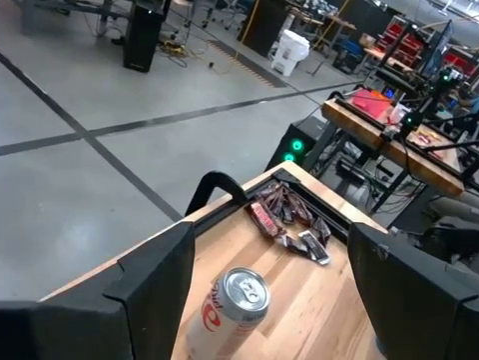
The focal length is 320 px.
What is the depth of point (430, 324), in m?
0.067
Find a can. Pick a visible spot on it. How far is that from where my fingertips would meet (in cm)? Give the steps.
Where the fingertips would meet: at (275, 239), depth ≈ 11.0 cm
Can: at (234, 310), depth ≈ 32.4 cm
Ahead = object depth - fingertip depth = 32.4 - 11.0 = 21.4 cm
Right of the fingertips ≈ -2.2 cm
Down from the fingertips ≈ 10.9 cm
Distance = √(ahead² + right² + down²) = √(21.4² + (-2.2)² + 10.9²) = 24.1 cm
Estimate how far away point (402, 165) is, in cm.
156.2
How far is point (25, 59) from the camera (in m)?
2.488
